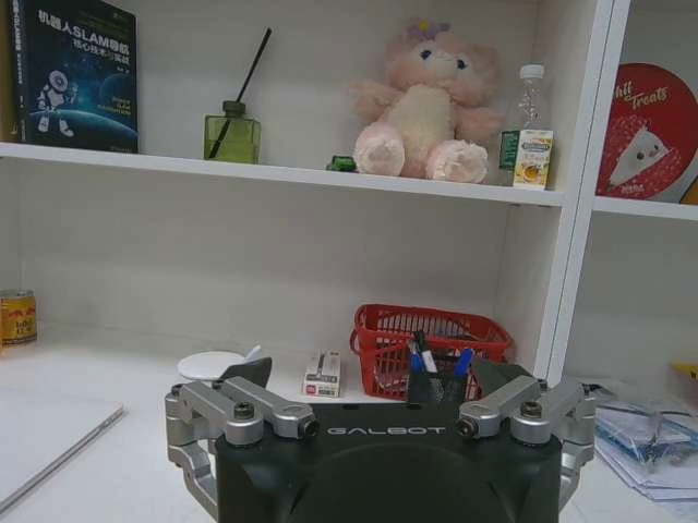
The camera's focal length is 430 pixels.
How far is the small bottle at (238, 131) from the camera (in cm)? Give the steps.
Physical size ≈ 9.3 cm
Edge pixels: (206, 130), (260, 133)
Size in pixels = √((260 − 206)² + (133 − 130)²) = 54 px
Distance = focal length × physical size ÷ size in pixels = 430 × 9.3 ÷ 54 = 74.1 cm
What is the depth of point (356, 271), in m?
0.799
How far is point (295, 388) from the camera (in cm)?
67.4
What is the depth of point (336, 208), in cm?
78.3
